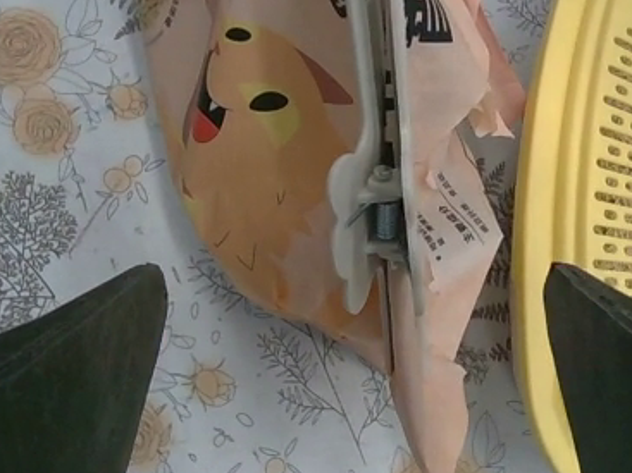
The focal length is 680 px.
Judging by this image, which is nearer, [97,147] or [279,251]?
[279,251]

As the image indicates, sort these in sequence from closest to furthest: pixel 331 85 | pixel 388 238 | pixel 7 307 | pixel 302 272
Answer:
1. pixel 388 238
2. pixel 331 85
3. pixel 302 272
4. pixel 7 307

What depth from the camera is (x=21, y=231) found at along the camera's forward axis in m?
0.315

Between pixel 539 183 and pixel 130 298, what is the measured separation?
183 millimetres

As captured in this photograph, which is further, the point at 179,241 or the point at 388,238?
the point at 179,241

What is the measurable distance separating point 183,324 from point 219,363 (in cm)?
2.5

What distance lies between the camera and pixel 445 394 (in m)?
0.203

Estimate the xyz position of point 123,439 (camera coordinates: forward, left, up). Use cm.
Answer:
(13.0, 3.6, -3.7)

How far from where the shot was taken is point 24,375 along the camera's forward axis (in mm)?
92

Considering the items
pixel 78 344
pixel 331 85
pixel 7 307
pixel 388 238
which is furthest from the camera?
pixel 7 307

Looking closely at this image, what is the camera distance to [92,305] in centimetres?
11.9

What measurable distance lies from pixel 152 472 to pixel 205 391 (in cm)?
4.1

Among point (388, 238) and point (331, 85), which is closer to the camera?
point (388, 238)

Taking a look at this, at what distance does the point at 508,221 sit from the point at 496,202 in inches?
0.45

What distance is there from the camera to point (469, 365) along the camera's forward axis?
0.333 meters

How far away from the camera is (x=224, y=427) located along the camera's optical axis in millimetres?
315

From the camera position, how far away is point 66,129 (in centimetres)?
32.3

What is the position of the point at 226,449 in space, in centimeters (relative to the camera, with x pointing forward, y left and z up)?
(31.4, 4.0, -9.6)

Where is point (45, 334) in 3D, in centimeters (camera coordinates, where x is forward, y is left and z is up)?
(10.5, 4.0, -1.5)

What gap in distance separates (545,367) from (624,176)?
81 mm

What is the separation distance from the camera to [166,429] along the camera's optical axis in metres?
0.312

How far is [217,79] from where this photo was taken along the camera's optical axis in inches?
8.99

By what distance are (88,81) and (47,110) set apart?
0.023 m
